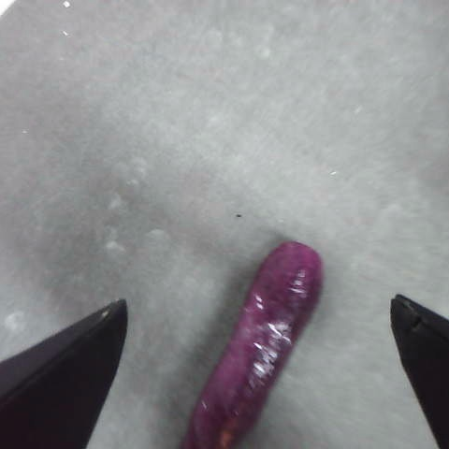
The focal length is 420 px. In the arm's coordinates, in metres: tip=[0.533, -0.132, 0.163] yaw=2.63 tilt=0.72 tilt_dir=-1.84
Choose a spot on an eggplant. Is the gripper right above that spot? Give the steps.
Eggplant: at (263, 355)
Where the gripper would land: (308, 341)
Gap right in the picture ≈ -0.022 m
Gap up in the picture ≈ -0.009 m
Picture right, in the arm's axes = (cos(yaw), sin(yaw)) = (cos(2.63), sin(2.63)) = (-0.872, 0.490)
Picture up, in the arm's axes = (-sin(yaw), cos(yaw)) = (-0.490, -0.872)
Move = gap right · picture right + gap up · picture up = -0.022 · (-0.872, 0.490) + (-0.009) · (-0.490, -0.872) = (0.024, -0.003) m
Goal = tip + move = (0.533, -0.132) + (0.024, -0.003) = (0.557, -0.135) m
Distance to move = √(0.024² + (-0.003)²) = 0.024 m
Lined up (within 0.02 m)? 0.024 ≥ 0.02, so no
